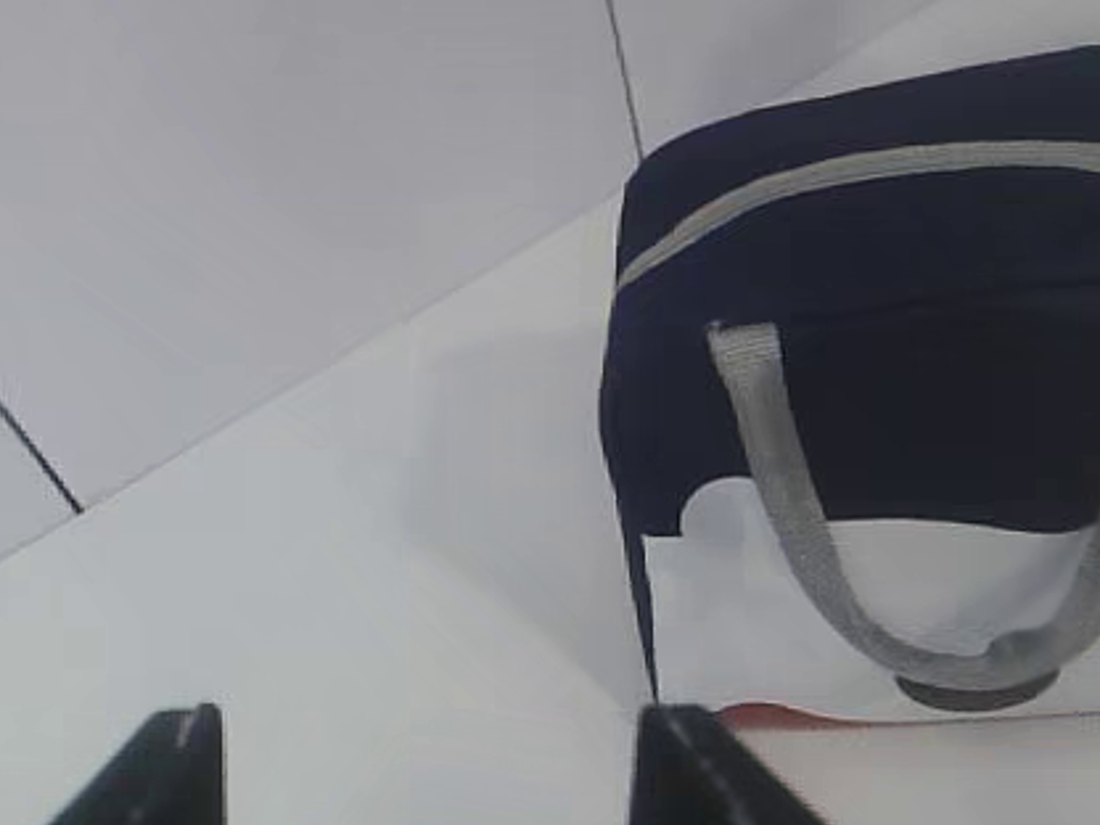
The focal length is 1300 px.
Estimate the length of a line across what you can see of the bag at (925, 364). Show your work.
Physical size ≈ 23.1 cm
Edge pixels: (925, 78), (925, 717)
Apparent size = 717 − 78 = 639 px
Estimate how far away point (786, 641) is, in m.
0.475
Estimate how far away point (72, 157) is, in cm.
60.9
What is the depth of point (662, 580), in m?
0.475
